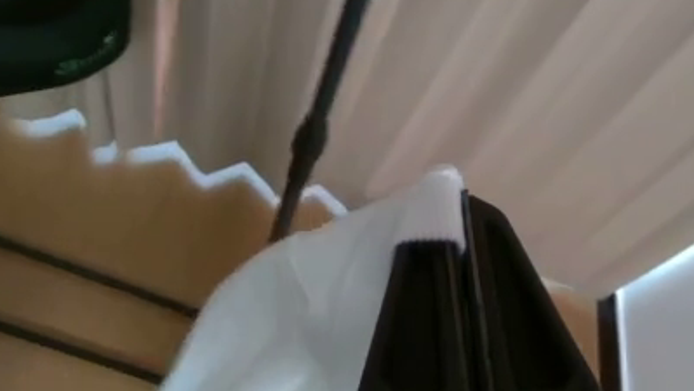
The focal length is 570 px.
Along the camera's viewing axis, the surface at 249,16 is 112 cm out.
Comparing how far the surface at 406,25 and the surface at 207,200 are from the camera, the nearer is the surface at 406,25.
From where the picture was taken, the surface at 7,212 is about 133 cm away.
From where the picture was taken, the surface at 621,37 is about 95 cm away.
